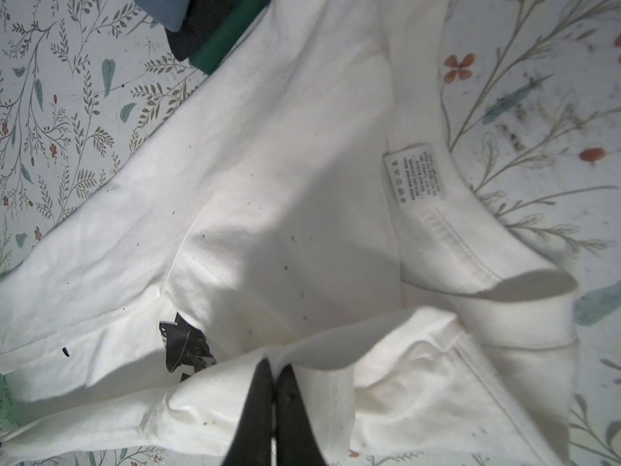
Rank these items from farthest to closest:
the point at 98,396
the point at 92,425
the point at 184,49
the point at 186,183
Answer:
the point at 98,396, the point at 92,425, the point at 186,183, the point at 184,49

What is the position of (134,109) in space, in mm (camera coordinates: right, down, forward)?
(-156, -103, 210)

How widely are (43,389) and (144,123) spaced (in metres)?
0.400

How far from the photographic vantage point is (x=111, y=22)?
0.204m

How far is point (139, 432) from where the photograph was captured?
0.237 meters

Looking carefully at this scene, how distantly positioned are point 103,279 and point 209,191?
0.164 m

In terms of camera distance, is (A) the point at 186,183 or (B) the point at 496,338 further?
(A) the point at 186,183

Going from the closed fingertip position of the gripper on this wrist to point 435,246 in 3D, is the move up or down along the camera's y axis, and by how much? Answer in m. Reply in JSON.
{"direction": "up", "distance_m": 0.042}

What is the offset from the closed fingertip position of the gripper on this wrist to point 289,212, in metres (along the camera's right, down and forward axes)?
(-0.001, -0.061, 0.079)

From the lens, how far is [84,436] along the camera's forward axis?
263 mm

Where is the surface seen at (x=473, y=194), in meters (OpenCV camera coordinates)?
(0.083, -0.019, 0.148)

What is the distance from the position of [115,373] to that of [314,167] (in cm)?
31.1

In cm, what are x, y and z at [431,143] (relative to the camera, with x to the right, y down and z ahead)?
(6.3, -4.5, 15.0)

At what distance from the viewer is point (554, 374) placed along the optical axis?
0.145 metres

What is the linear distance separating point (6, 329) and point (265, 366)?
503 mm

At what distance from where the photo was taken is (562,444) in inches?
5.84

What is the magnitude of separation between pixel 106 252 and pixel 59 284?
104 millimetres

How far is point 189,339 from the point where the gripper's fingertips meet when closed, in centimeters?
16.8

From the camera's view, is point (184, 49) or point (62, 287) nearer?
point (184, 49)

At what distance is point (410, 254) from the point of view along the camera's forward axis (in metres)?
0.160

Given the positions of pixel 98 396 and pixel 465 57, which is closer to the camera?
pixel 465 57

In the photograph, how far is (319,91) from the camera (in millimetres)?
152

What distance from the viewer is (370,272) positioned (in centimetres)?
16.6

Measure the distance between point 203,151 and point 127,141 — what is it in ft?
0.315

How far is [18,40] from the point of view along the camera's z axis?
0.807 feet

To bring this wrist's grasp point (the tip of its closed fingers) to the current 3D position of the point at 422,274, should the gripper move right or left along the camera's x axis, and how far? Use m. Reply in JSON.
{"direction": "right", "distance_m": 0.076}

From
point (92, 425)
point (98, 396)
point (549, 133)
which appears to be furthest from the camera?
point (98, 396)
